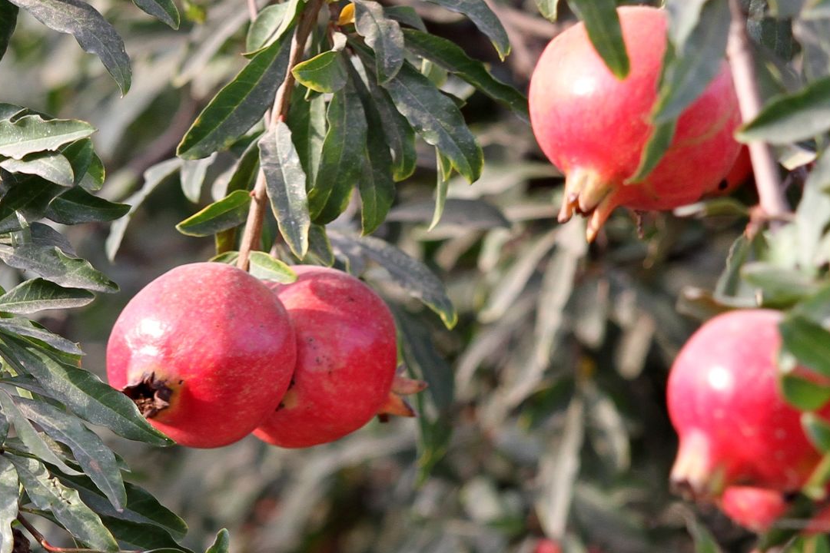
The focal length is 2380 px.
How wide is the ripe red pomegranate at (x=622, y=125) from the gripper's point of view (centimetres)? Return JSON. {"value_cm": 9}
Give me the depth of the ripe red pomegranate at (x=622, y=125). I need it in centimetres. Return JSON. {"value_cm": 94}
